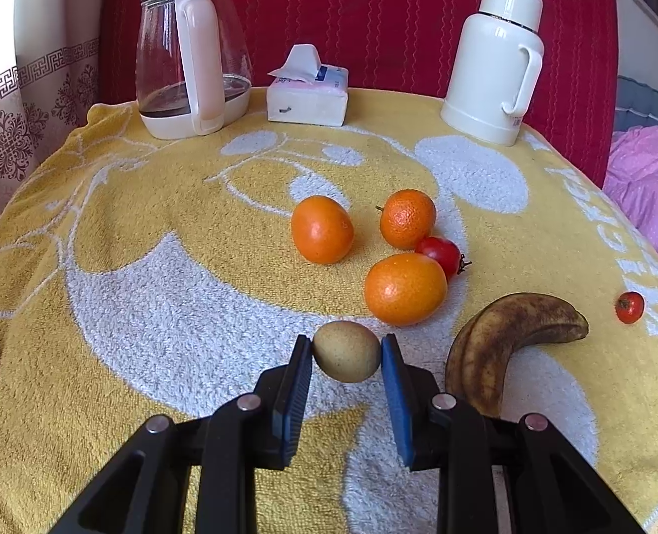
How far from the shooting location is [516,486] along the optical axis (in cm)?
5.2

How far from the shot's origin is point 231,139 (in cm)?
29.2

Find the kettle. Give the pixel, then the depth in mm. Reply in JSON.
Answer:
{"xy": [188, 65], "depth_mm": 217}

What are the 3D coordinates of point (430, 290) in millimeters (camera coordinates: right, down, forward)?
(49, 11, 144)

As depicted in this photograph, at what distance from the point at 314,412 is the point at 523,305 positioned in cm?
12.0

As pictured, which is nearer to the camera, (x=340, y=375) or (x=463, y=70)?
(x=340, y=375)

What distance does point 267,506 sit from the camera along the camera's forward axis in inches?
3.74

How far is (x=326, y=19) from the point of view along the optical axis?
1.859ft

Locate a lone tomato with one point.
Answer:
[629, 308]

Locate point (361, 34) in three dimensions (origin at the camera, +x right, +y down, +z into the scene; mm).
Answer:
(71, -569, 596)

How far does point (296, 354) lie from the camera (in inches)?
4.22

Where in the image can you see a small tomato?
(441, 255)

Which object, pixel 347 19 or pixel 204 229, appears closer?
pixel 204 229

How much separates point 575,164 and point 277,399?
1177mm

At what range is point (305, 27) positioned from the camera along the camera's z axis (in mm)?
575

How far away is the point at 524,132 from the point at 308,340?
1.671ft

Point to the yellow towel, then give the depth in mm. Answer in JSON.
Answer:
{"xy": [148, 215], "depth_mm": 204}

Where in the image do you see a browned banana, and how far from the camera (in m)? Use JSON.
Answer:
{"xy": [509, 340], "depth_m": 0.130}

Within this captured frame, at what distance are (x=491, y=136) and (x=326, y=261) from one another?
0.333 metres

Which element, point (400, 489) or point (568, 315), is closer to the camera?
point (400, 489)

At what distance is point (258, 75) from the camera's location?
0.634 m

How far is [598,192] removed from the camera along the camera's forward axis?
32.2 centimetres
